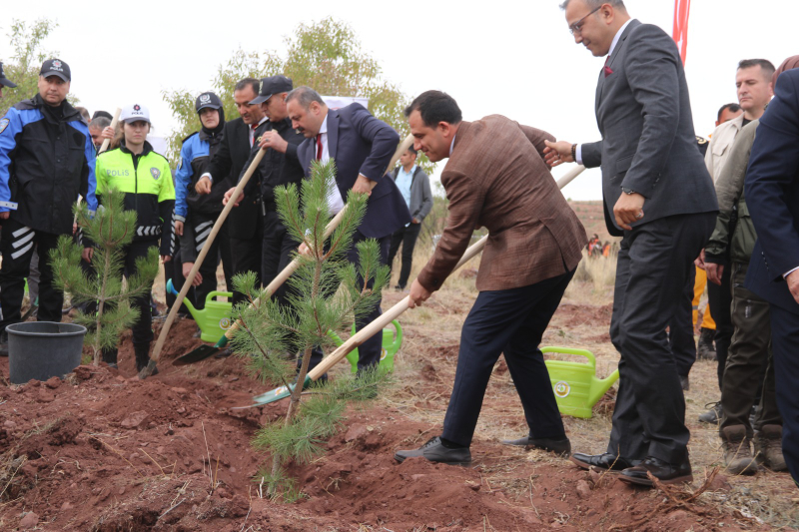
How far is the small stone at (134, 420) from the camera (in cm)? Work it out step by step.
Edge pixels: (120, 422), (148, 417)
Physical size ~ 14.7 cm
Size in pixels = sqrt((148 - 120)**2 + (422 - 417)**2) = 28 px
Focal length ~ 680 px
Depth = focal length * physical size / size in pixels = 680 * 14.7 / 28 = 357.0 cm
